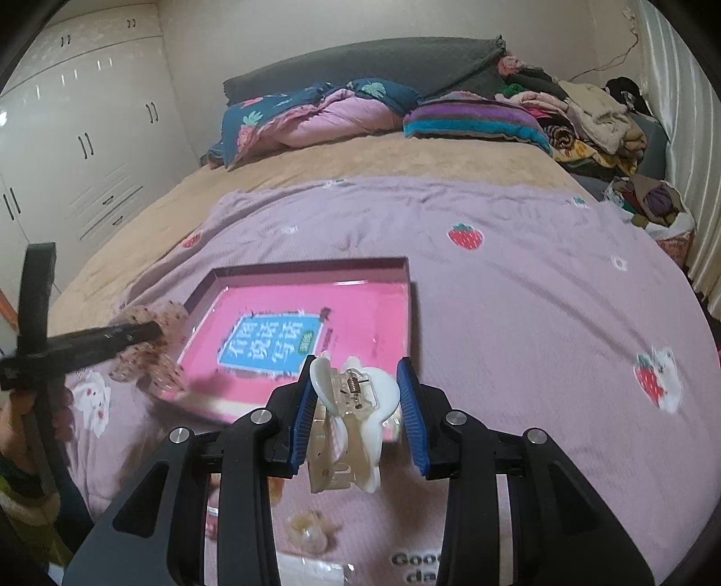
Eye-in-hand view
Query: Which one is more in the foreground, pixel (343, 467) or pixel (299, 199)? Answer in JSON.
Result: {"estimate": "pixel (343, 467)"}
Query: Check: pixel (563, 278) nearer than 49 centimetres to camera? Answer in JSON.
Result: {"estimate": true}
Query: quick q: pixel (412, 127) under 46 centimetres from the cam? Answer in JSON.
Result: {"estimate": false}
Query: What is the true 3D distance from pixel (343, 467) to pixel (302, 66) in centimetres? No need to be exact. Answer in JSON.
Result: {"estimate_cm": 227}
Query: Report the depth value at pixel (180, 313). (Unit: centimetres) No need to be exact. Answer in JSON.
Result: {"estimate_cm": 23}
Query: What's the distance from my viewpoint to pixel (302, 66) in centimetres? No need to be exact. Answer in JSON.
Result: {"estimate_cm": 148}
